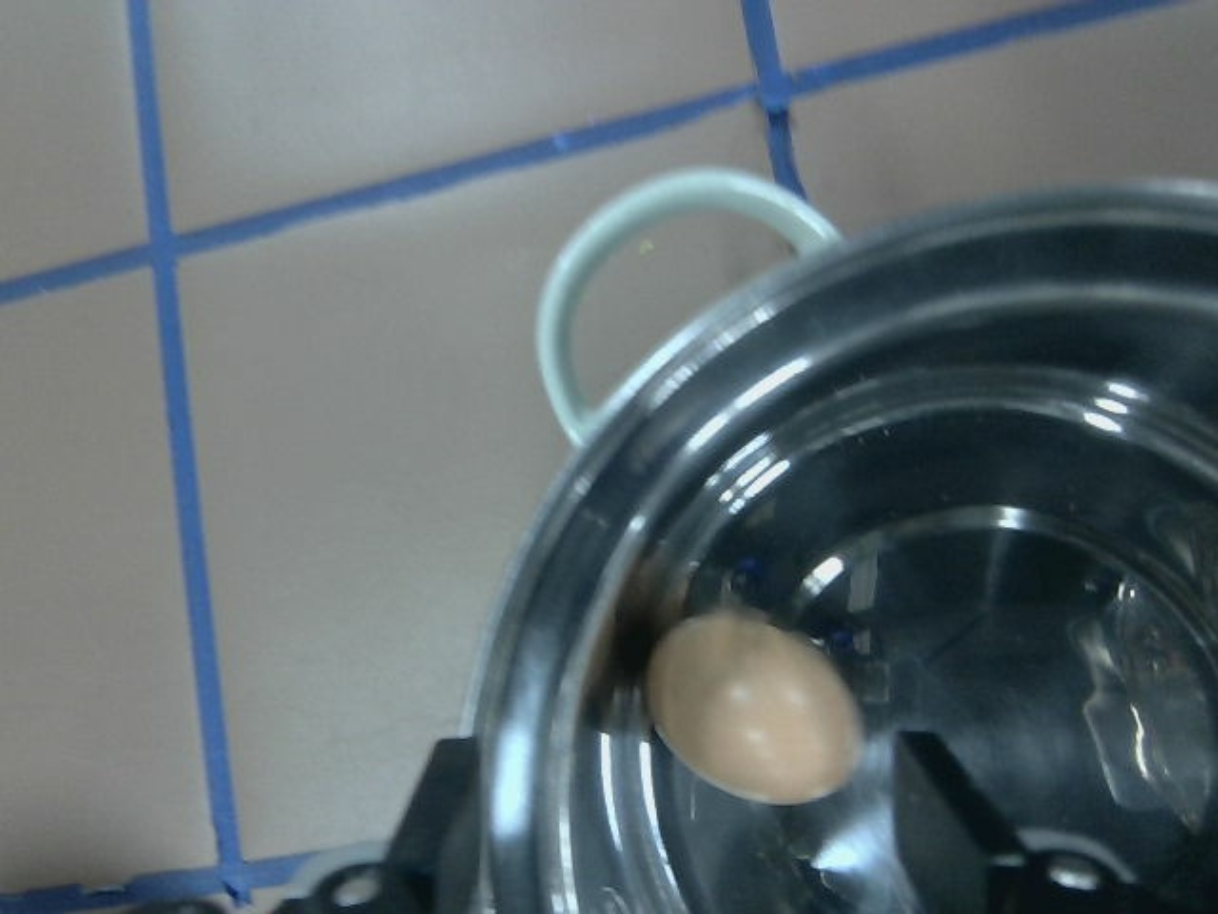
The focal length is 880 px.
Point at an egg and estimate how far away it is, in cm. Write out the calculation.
Position in the image: (750, 705)
Edges: (714, 786), (793, 634)
Span in pixels = √((793 - 714)² + (786 - 634)²) = 171 px
Real span ≈ 4.4 cm
Depth = focal length × real span / span in pixels = 880 × 4.4 / 171 = 22.6 cm
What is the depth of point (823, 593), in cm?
25.1
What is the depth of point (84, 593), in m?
0.34
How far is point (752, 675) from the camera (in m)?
0.23
